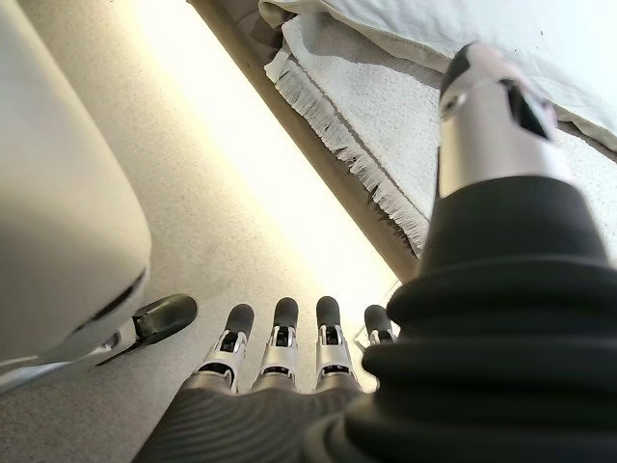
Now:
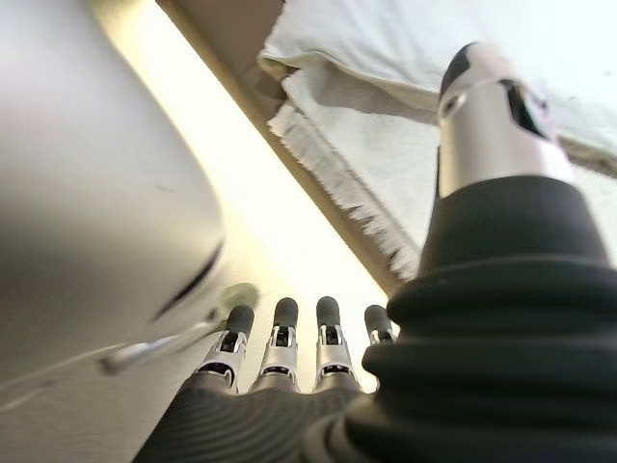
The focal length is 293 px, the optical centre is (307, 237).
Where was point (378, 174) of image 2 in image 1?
[362, 116]
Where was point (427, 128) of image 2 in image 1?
[404, 77]
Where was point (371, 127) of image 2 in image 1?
[358, 74]
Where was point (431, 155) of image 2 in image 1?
[407, 100]
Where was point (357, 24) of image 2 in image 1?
out of view
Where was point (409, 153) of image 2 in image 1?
[389, 98]
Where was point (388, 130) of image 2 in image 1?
[372, 77]
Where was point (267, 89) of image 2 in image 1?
[261, 36]
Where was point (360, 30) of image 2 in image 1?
out of view
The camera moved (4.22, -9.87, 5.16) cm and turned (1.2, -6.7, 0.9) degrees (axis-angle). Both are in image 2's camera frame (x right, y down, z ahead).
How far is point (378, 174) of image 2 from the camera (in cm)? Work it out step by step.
In image 1: (362, 116)
Lens distortion: small
Without the rotation = (362, 116) rotated by (-1.2, 6.7, -0.9) degrees = (396, 119)
Parallax in y = 119 − 174 = -55 px
Pixels from centre = 119 − 237 = -118 px
Depth = (focal length × move down − pixels from centre × move ahead) ÷ parallax = (293 × (-9.87) − (-118) × 5.16) ÷ (-55) = (-2891.91 − (-608.88)) ÷ (-55) = -2283.03 ÷ (-55) = 41.5 cm
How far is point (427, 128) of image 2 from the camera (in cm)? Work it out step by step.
In image 1: (404, 77)
Lens distortion: small
Without the rotation = (404, 77) rotated by (-1.2, 6.7, -0.9) degrees = (440, 76)
Parallax in y = 76 − 128 = -52 px
Pixels from centre = 76 − 237 = -161 px
Depth = (focal length × move down − pixels from centre × move ahead) ÷ parallax = (293 × (-9.87) − (-161) × 5.16) ÷ (-52) = (-2891.91 − (-830.76)) ÷ (-52) = -2061.15 ÷ (-52) = 39.6 cm
